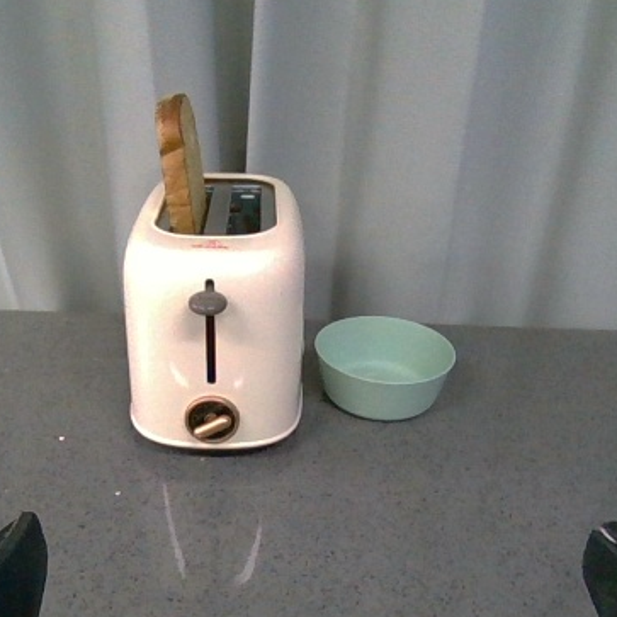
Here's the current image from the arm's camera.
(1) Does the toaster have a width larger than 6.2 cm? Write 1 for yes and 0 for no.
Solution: 1
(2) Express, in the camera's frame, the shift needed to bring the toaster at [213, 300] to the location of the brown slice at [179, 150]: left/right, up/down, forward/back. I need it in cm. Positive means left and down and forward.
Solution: 2.7, -11.3, 4.9
